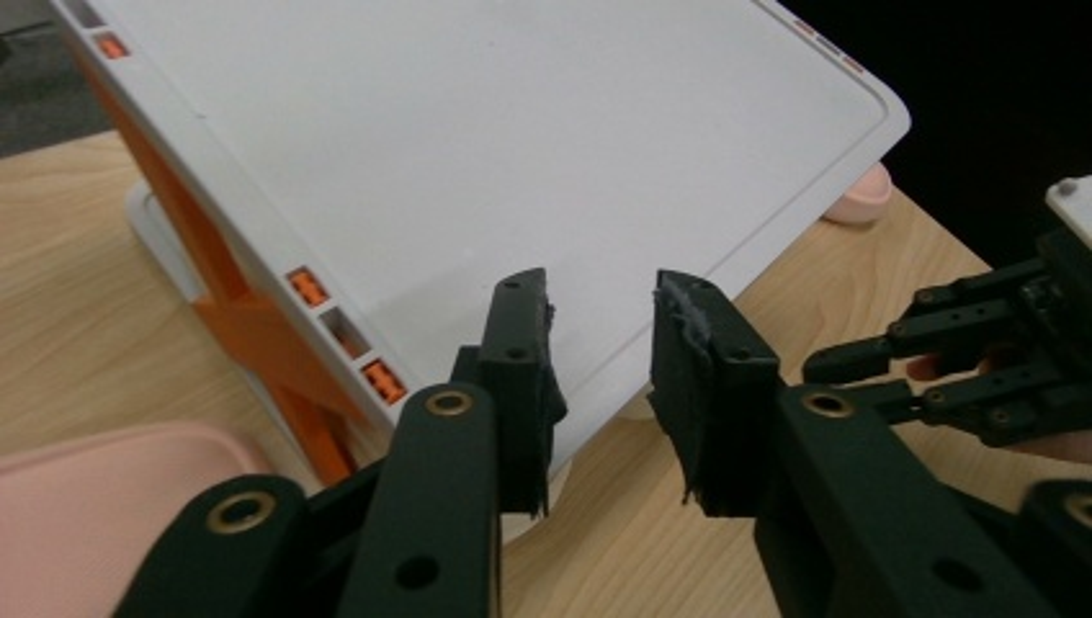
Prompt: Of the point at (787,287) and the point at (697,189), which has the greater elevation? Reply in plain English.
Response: It's the point at (697,189).

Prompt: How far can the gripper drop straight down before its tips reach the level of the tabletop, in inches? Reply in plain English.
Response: The drop is 7.4 inches.

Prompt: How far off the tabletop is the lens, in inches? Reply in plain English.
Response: The camera is at 10.9 inches.

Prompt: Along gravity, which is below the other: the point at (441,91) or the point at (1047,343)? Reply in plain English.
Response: The point at (1047,343) is lower.

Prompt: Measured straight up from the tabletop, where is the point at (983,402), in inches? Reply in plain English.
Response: Its height is 4.7 inches.

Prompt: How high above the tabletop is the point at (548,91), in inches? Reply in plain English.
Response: Its height is 6.7 inches.

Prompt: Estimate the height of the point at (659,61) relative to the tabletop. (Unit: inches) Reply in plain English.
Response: Its height is 6.7 inches.

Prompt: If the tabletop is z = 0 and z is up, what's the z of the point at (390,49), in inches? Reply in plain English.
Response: It's 6.7 inches up.

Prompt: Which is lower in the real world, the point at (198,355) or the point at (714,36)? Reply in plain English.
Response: The point at (198,355) is lower.

